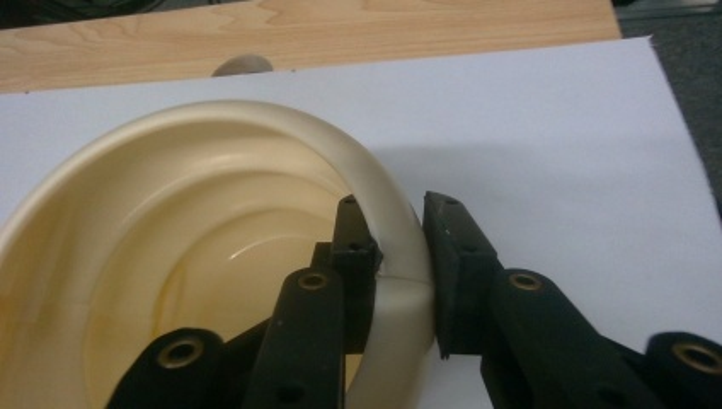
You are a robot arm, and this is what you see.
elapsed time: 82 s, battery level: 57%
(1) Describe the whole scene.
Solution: A black gripper has its two jaws on either side of the rim of a round, cream-coloured container. The container sits on a white sheet that lies over a light wooden surface. Dark flooring shows in the upper right corner.
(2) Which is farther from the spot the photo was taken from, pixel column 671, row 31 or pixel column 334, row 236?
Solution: pixel column 671, row 31
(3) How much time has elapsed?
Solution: 82 s
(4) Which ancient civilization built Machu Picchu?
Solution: The Inca
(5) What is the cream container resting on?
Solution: The cream container is on the white sheet.
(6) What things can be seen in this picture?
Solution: Cream round container, black gripper, white sheet, wooden surface
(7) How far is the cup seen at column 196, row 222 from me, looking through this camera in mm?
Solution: 164
